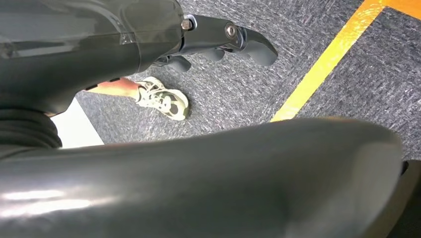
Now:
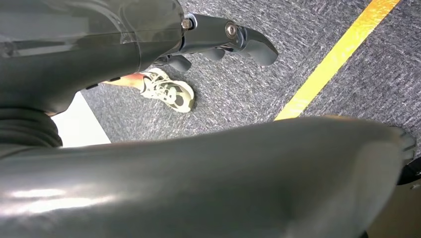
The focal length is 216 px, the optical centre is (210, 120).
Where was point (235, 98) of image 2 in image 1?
[228, 106]
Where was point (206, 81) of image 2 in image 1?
[200, 89]
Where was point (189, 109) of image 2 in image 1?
[184, 117]
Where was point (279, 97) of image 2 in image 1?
[270, 105]
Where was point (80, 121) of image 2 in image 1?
[77, 129]
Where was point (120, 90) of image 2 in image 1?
[116, 99]
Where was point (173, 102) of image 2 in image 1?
[168, 111]
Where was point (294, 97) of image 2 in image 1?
[284, 105]
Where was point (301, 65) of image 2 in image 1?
[290, 74]
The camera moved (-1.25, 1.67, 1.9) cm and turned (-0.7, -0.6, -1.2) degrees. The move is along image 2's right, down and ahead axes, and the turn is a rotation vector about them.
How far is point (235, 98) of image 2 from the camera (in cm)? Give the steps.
Match in image 1: (228, 106)
Lens distortion: small
Without the rotation = (228, 106) rotated by (0.7, 0.6, 1.2) degrees = (231, 104)
Shift in y = 104 - 98 = 6 px, too small to triangulate
Estimated depth ~ 70.8 cm
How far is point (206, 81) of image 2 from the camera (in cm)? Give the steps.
Match in image 1: (200, 89)
Lens distortion: small
Without the rotation = (200, 89) rotated by (0.7, 0.6, 1.2) degrees = (203, 86)
Shift in y = 86 - 81 = 5 px, too small to triangulate
Estimated depth ~ 77.1 cm
